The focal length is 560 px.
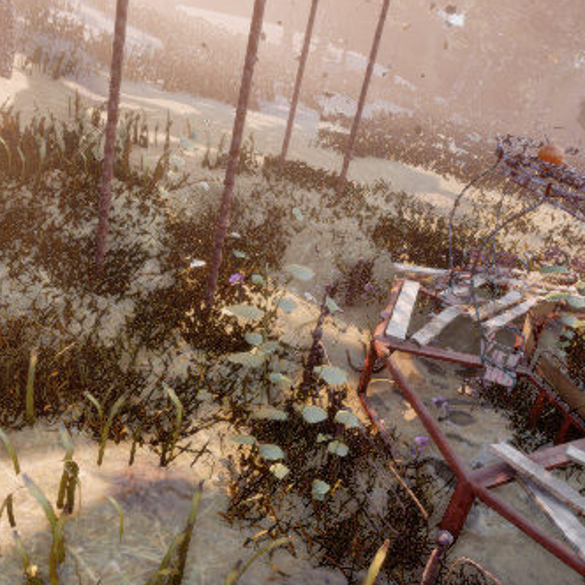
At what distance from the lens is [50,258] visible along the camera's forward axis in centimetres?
1050

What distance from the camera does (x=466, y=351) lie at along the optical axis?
11848 millimetres

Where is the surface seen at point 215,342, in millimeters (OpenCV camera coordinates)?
(-1247, 842, 9618)

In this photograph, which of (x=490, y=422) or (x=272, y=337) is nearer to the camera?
(x=490, y=422)

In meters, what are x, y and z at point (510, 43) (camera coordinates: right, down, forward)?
(29.36, -33.48, 73.12)

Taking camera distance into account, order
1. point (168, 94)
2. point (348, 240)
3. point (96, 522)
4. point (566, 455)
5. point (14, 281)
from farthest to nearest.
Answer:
point (168, 94)
point (348, 240)
point (14, 281)
point (566, 455)
point (96, 522)

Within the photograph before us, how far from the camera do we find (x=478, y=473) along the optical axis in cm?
639

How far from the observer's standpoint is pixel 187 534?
17.1 ft

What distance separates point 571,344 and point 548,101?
58170mm

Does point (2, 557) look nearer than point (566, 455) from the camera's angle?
Yes

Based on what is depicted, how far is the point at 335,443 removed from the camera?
6.57 m

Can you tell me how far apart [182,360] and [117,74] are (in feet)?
15.2

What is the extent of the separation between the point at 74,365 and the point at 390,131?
105ft

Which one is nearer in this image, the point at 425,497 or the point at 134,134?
the point at 425,497

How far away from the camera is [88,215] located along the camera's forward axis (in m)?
11.4

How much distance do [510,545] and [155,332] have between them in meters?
6.41

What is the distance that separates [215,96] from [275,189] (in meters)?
17.8

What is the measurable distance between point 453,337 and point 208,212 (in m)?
7.38

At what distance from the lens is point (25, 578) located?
17.4 ft

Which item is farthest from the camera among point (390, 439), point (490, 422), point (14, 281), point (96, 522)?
point (14, 281)

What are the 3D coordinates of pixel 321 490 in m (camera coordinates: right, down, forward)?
(0.35, 2.21, 6.31)

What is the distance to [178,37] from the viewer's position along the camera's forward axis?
46.5 metres

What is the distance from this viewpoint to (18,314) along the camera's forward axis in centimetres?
949
